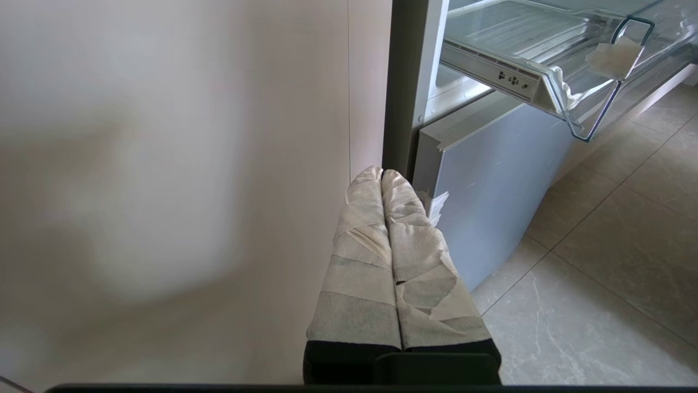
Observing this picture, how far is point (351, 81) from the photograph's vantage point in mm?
438

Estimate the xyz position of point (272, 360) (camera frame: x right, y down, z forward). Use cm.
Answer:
(-15.3, 34.3, 75.0)

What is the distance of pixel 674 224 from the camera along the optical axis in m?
1.447

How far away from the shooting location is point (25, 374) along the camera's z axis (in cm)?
38.7

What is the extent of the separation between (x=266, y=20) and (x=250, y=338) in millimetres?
525

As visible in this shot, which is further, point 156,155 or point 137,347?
point 137,347

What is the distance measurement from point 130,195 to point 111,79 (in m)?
0.113

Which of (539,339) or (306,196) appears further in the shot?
(539,339)

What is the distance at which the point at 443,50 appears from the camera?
516 mm

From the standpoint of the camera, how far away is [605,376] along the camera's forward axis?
1.051 metres

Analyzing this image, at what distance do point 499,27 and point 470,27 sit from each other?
0.107m

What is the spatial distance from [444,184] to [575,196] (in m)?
1.300

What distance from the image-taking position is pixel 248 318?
0.599 meters

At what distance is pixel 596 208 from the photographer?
1511 mm

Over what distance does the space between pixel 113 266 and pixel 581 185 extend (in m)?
1.798

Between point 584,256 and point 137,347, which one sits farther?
point 584,256

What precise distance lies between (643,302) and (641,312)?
45mm

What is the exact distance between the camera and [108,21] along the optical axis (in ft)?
0.846

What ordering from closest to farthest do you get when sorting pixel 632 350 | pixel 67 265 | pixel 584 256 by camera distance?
pixel 67 265 → pixel 632 350 → pixel 584 256

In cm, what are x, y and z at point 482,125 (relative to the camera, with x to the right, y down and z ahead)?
(21.4, -11.3, 56.2)

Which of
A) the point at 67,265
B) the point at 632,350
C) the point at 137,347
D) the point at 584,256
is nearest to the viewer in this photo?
the point at 67,265

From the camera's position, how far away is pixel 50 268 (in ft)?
1.106

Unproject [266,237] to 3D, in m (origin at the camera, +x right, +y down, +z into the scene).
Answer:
(-0.112, 0.056, 0.507)
